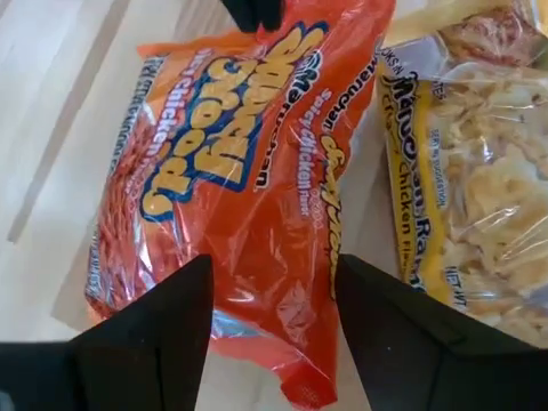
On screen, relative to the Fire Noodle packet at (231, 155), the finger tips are lower.
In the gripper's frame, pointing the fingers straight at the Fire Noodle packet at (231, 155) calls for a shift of 14 mm left and 31 mm up.
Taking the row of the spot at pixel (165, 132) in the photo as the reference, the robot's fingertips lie below it.
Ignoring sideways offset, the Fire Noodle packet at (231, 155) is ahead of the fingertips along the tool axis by 17 mm.
